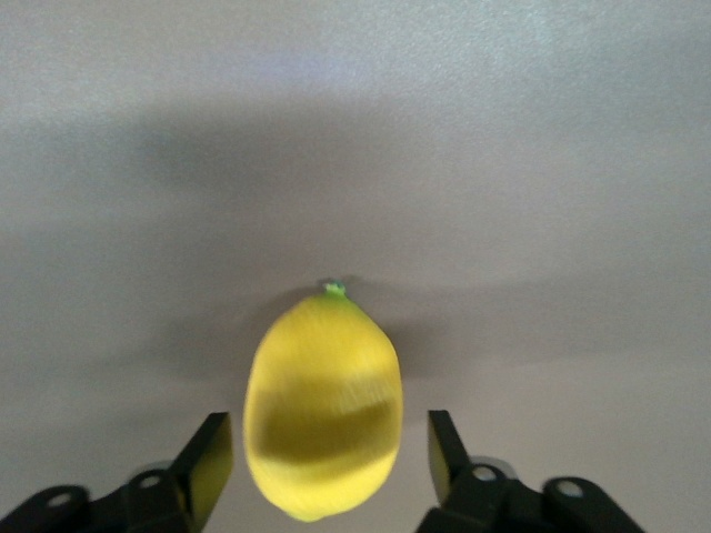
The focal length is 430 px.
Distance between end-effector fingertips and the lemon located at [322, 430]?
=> From the end effector fingertips to the lemon located at [322, 430] it is 0.023 metres.
